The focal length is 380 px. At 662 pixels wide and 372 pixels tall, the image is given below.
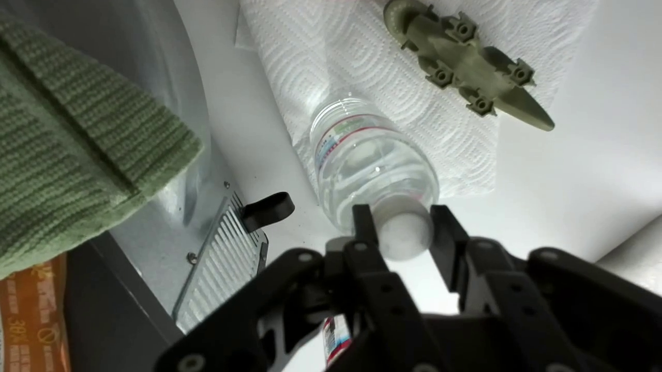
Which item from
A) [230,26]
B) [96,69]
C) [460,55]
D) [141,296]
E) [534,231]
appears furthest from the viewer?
[534,231]

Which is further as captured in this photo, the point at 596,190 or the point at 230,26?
the point at 596,190

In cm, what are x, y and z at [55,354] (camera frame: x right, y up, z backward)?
(-10.9, -6.6, -14.9)

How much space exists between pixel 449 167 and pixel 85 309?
1.037 feet

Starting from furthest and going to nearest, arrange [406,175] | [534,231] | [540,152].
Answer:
[534,231] > [540,152] > [406,175]

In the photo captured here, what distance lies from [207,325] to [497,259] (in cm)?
8.8

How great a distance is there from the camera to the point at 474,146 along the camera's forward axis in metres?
0.366

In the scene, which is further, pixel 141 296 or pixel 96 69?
pixel 141 296

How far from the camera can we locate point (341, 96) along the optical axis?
327 millimetres

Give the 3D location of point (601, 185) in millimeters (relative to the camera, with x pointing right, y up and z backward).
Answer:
(281, 3, -397)

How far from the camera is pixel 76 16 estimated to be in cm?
15.5

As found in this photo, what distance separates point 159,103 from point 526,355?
0.462 ft

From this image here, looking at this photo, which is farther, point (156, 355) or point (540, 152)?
point (540, 152)

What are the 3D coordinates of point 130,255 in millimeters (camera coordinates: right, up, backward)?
(-85, -29, -161)

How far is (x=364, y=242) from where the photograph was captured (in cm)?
12.9

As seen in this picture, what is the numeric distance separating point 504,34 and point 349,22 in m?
0.135

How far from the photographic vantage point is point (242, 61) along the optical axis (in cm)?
31.7

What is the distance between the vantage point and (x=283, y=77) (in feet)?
1.026

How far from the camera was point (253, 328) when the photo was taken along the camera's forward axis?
89mm

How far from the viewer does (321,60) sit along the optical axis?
1.021 ft

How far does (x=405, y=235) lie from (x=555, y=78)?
0.277 metres

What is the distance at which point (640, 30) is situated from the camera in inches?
13.09

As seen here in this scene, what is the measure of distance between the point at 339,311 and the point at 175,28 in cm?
18.3
